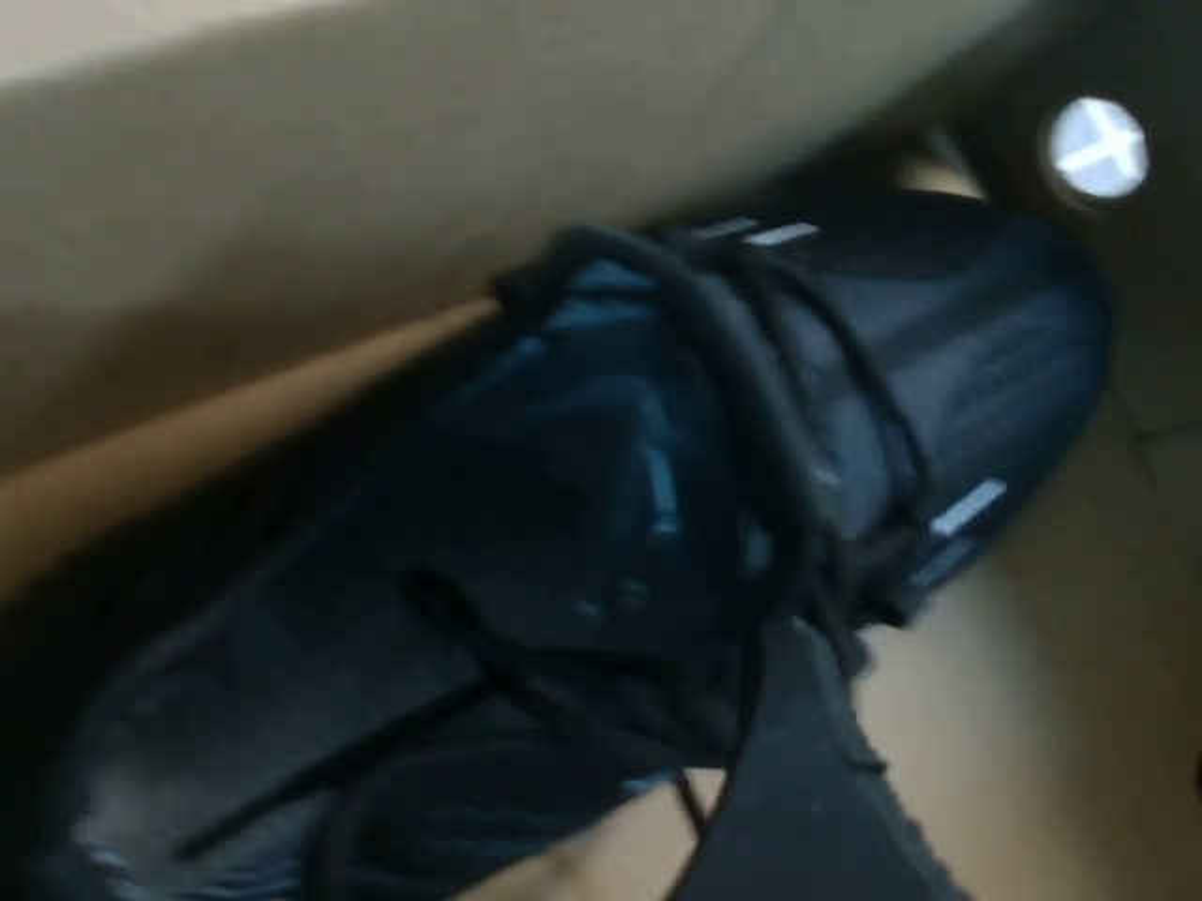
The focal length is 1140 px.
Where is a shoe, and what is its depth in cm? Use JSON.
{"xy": [583, 562], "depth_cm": 17.0}
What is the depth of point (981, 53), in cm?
26.6
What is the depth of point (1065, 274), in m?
0.261
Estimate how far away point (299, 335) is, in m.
0.223
